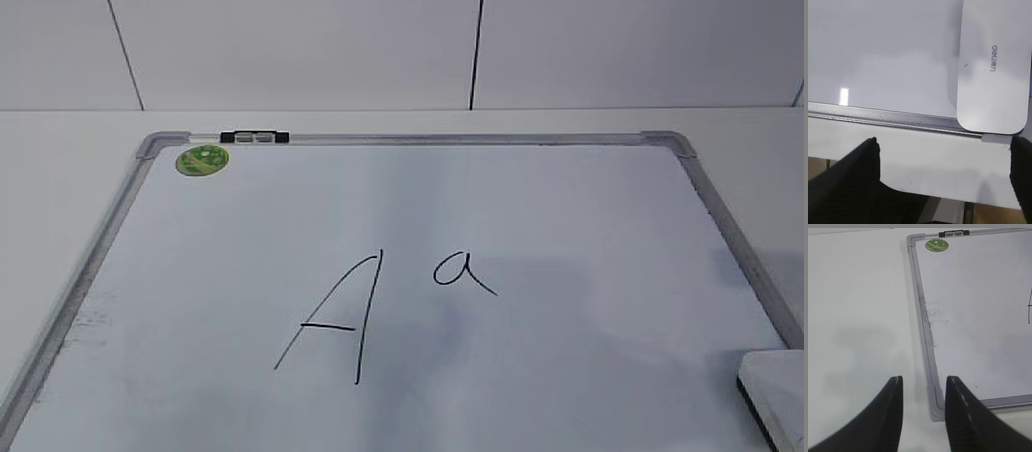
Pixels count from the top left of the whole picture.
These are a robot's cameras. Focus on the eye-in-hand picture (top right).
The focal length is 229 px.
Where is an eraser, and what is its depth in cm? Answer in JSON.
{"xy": [994, 65], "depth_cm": 20.8}
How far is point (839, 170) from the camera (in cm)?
8.7
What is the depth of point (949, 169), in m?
0.25
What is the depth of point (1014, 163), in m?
0.11
